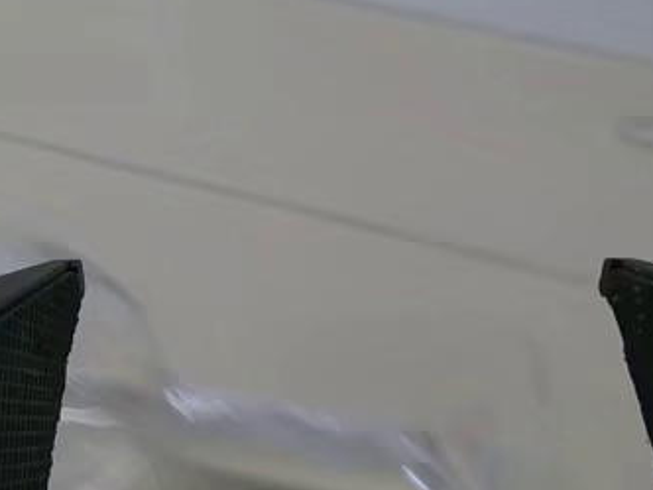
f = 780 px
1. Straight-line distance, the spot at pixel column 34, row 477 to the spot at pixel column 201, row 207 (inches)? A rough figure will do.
About 10 inches
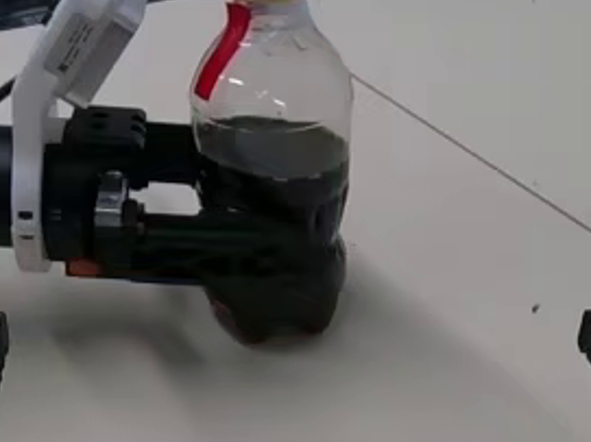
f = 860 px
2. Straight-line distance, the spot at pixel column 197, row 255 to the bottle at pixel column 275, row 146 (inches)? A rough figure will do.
About 2 inches
